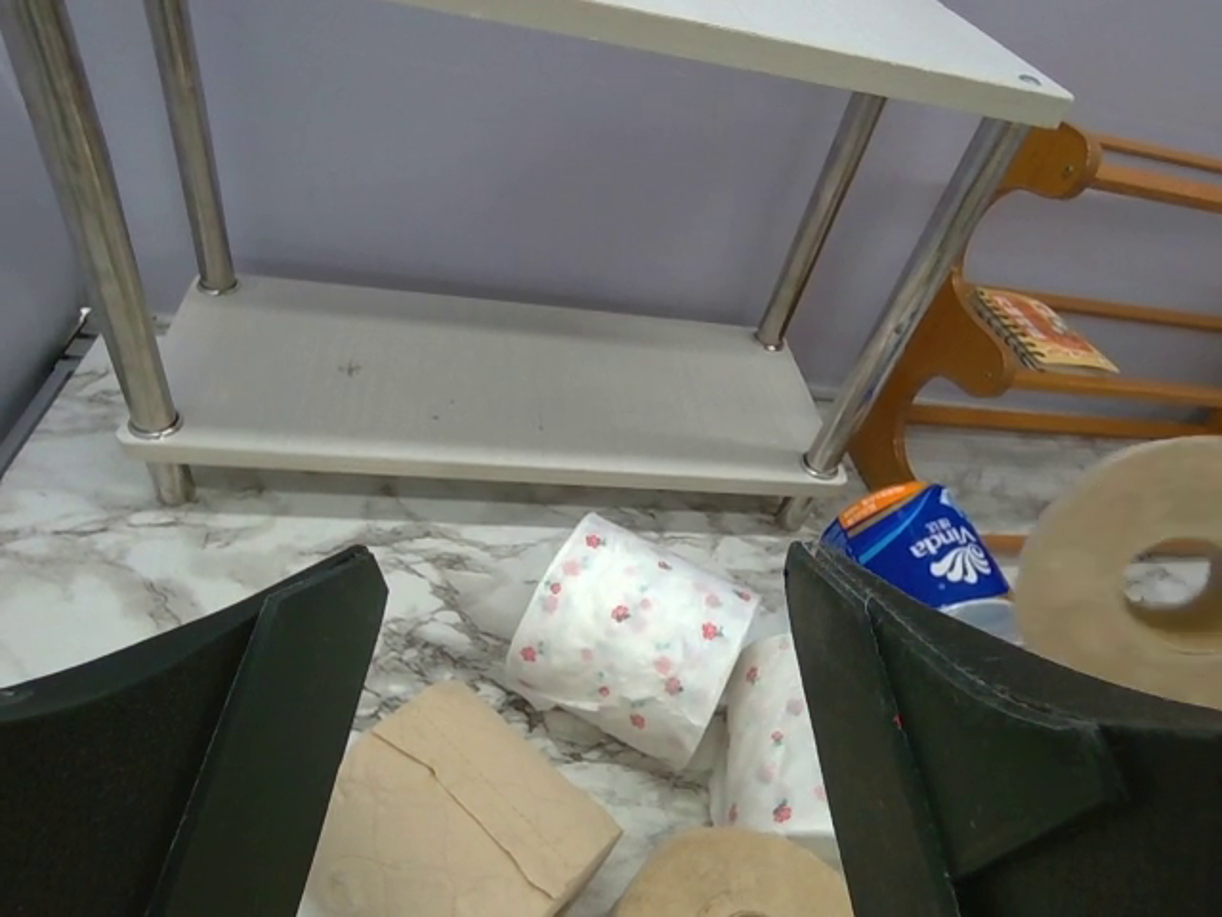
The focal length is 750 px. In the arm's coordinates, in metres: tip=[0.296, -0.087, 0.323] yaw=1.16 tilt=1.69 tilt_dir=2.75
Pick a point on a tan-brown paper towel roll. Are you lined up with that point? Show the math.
Tan-brown paper towel roll: pixel (1156, 491)
Spot straight below the gripper: (496, 900)
Error right in the picture: about 0.210 m
Error up in the picture: about 0.088 m
Picture right, in the arm's axes = (cos(yaw), sin(yaw)) = (cos(1.16), sin(1.16)) = (0.399, 0.917)
Picture up, in the arm's axes = (-sin(yaw), cos(yaw)) = (-0.917, 0.399)
Move = error right * picture right + error up * picture up = 0.210 * (0.399, 0.917) + 0.088 * (-0.917, 0.399) = (0.003, 0.228) m
Target = tip + move = (0.296, -0.087) + (0.003, 0.228) = (0.299, 0.141) m
Length of the move = sqrt(0.003^2 + 0.228^2) = 0.228 m
Lined up (within 0.02 m)? 0.228 >= 0.02, so no
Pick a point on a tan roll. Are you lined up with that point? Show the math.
Tan roll: pixel (711, 870)
Spot straight below the gripper: (496, 900)
Error right in the picture: about 0.087 m
Error up in the picture: about 0.015 m
Picture right, in the arm's axes = (cos(yaw), sin(yaw)) = (cos(1.16), sin(1.16)) = (0.399, 0.917)
Picture up, in the arm's axes = (-sin(yaw), cos(yaw)) = (-0.917, 0.399)
Move = error right * picture right + error up * picture up = 0.087 * (0.399, 0.917) + 0.015 * (-0.917, 0.399) = (0.021, 0.086) m
Target = tip + move = (0.296, -0.087) + (0.021, 0.086) = (0.317, -0.001) m
Length of the move = sqrt(0.021^2 + 0.086^2) = 0.089 m
Lined up (within 0.02 m)? 0.089 >= 0.02, so no
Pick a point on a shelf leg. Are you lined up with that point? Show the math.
Shelf leg: pixel (117, 297)
Spot straight below the gripper: (496, 900)
Error right in the picture: about -0.238 m
Error up in the picture: about 0.263 m
Picture right, in the arm's axes = (cos(yaw), sin(yaw)) = (cos(1.16), sin(1.16)) = (0.399, 0.917)
Picture up, in the arm's axes = (-sin(yaw), cos(yaw)) = (-0.917, 0.399)
Move = error right * picture right + error up * picture up = -0.238 * (0.399, 0.917) + 0.263 * (-0.917, 0.399) = (-0.336, -0.113) m
Target = tip + move = (0.296, -0.087) + (-0.336, -0.113) = (-0.040, -0.200) m
Length of the move = sqrt((-0.336)^2 + (-0.113)^2) = 0.354 m
Lined up (within 0.02 m)? 0.354 >= 0.02, so no
